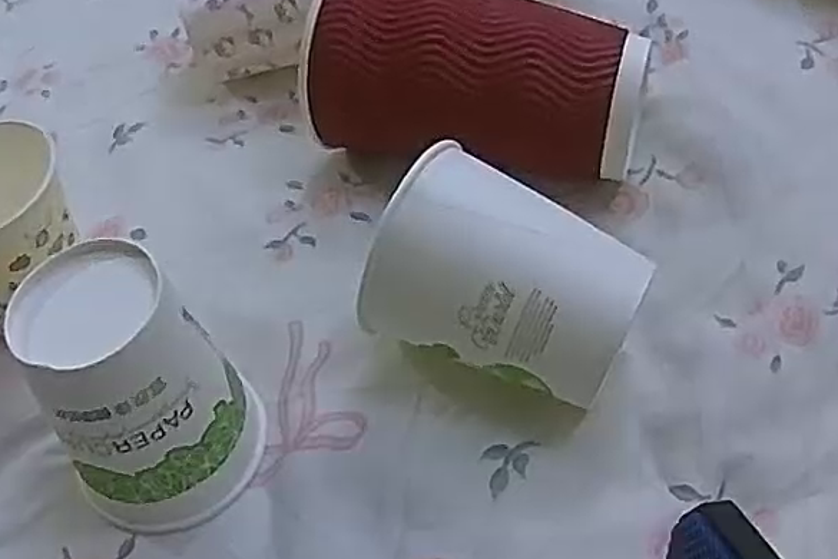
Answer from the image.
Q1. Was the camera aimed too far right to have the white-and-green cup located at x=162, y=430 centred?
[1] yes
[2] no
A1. [1] yes

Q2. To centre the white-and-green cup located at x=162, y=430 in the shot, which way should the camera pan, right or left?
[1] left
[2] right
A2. [1] left

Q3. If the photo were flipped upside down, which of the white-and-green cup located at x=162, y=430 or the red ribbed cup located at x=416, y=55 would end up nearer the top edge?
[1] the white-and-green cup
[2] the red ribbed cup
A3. [1] the white-and-green cup

